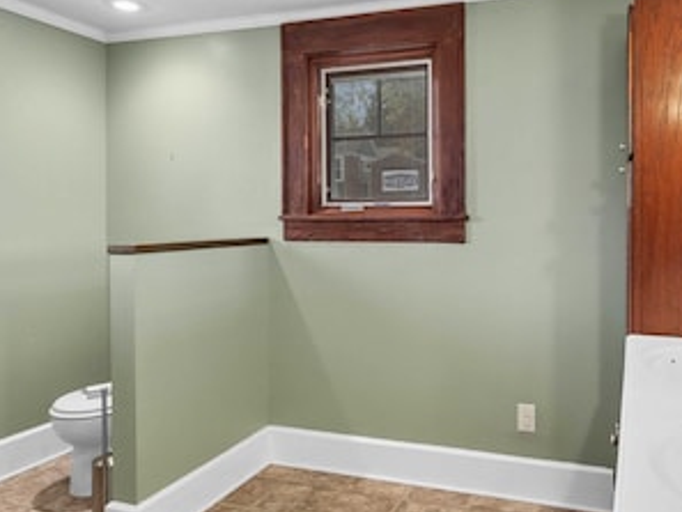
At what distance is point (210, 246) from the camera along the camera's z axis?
108 inches

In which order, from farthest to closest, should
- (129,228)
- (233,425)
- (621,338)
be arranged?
(129,228), (233,425), (621,338)

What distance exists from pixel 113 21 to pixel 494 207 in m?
2.23

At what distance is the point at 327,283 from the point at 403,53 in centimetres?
118

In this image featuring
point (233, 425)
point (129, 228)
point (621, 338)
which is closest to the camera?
point (621, 338)

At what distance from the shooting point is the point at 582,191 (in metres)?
2.46

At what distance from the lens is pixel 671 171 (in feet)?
6.19

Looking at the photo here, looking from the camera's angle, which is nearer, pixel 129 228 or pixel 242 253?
pixel 242 253

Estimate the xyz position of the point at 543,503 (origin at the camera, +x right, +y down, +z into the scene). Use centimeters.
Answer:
(91, 110, 254)

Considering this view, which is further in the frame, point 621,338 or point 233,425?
point 233,425

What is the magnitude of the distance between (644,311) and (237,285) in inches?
71.5

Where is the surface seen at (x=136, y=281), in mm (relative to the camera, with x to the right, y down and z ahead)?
(-738, 92, 2347)

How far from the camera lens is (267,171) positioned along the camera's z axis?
3.13m

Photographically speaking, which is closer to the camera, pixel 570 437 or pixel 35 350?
pixel 570 437

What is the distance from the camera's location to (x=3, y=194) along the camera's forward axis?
307 centimetres

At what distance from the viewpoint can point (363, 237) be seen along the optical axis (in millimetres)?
2902

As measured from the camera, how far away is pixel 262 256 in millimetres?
3111

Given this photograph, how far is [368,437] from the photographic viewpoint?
9.65 feet

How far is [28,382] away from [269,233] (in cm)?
138

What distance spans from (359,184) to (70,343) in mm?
1755

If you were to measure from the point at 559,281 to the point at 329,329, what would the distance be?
1160 mm

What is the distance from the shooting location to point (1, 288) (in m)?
3.07

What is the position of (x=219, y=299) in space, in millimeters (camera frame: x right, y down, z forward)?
(-527, 196, 2807)
